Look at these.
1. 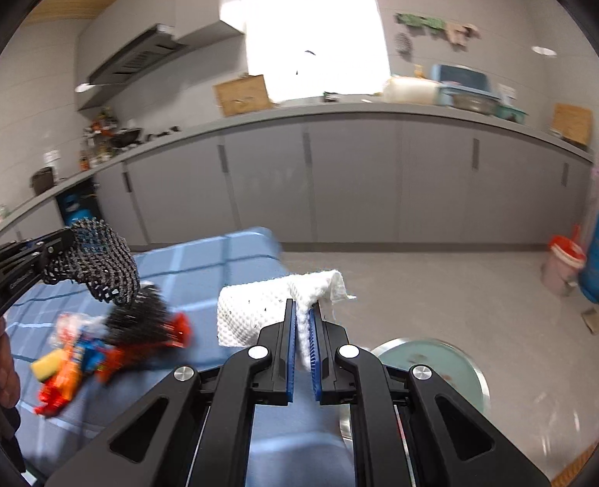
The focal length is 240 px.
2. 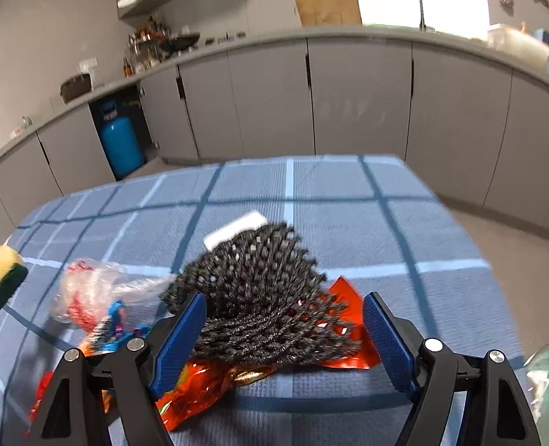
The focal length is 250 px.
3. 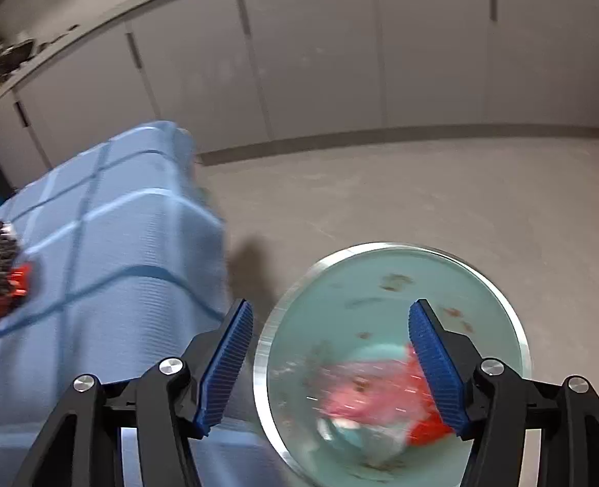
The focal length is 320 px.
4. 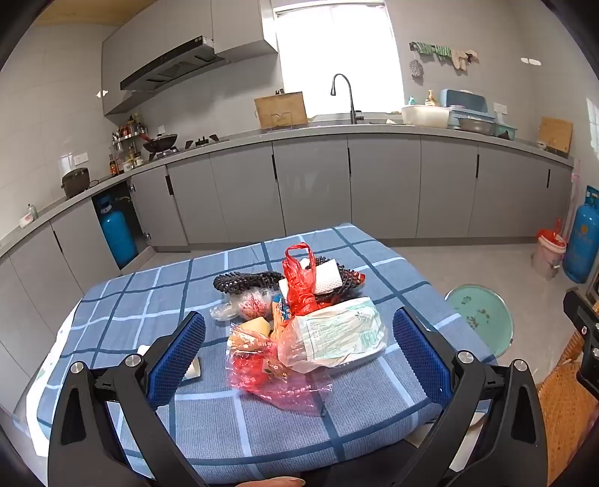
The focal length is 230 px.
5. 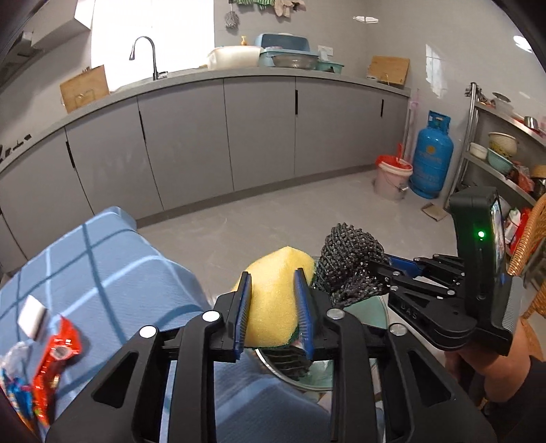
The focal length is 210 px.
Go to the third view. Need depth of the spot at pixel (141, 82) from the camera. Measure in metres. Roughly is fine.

About 0.97m.

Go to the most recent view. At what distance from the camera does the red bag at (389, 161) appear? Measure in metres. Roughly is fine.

About 1.20m from the camera.

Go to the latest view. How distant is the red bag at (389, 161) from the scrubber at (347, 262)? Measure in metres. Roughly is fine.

I get 1.29m.

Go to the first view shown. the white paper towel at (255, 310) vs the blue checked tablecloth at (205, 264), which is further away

The blue checked tablecloth is farther.

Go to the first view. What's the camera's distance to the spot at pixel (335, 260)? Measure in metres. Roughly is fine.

I'd say 1.24m.

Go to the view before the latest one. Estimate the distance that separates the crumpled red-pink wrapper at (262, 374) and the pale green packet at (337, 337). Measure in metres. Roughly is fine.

About 0.11m, straight-line.

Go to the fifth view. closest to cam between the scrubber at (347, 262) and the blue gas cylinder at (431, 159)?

Pretty sure it's the scrubber.

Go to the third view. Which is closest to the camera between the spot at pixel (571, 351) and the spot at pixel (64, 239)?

Should be the spot at pixel (64, 239).

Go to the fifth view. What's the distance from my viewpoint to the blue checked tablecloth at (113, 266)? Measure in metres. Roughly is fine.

Maybe 0.23m.

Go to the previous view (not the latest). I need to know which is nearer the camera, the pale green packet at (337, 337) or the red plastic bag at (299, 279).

I'd say the pale green packet.

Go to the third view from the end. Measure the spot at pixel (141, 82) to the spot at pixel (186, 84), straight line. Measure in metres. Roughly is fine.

The distance is about 0.19m.

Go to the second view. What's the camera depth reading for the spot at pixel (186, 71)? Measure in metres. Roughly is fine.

About 1.16m.

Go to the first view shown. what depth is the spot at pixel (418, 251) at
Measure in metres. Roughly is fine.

It's 1.18m away.

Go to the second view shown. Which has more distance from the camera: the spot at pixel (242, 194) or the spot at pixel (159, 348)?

The spot at pixel (242, 194) is the more distant one.

